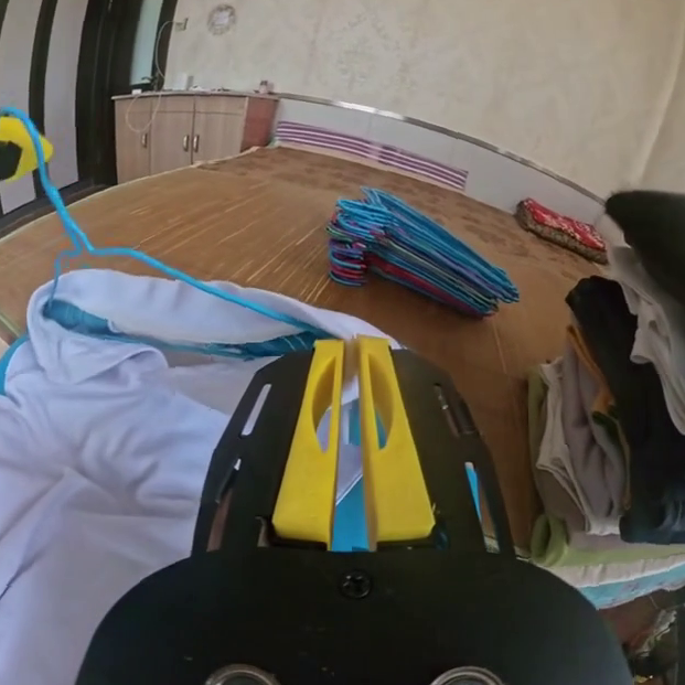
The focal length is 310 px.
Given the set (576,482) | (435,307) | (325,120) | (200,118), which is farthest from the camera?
(325,120)

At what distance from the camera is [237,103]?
1436 millimetres

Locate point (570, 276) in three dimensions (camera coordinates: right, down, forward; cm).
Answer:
(95.0, -27.8, 105.5)

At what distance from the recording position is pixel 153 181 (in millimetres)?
926

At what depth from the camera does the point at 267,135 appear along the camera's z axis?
1.820 meters

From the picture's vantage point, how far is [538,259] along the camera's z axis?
3.630ft

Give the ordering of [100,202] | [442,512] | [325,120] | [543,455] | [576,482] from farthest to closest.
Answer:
[325,120] → [100,202] → [543,455] → [576,482] → [442,512]

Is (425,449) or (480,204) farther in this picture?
(480,204)

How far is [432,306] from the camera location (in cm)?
60.1

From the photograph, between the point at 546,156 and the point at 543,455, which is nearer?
the point at 543,455

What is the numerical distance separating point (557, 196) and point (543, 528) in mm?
2228

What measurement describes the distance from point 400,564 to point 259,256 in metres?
0.622

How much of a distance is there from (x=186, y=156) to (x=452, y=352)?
2.113 meters

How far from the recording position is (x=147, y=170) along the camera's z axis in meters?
1.793

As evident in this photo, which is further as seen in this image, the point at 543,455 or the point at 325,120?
the point at 325,120

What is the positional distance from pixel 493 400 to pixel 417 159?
187.2 centimetres

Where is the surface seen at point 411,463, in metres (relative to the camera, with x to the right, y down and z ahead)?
(0.017, 0.030, 0.071)

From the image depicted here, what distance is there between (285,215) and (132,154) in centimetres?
195.7

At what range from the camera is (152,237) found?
0.591 m

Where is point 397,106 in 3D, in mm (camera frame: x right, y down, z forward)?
(339, -1516, 1624)

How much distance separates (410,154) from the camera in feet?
5.846

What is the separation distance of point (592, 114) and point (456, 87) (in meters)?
0.955

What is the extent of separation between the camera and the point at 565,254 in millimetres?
1343
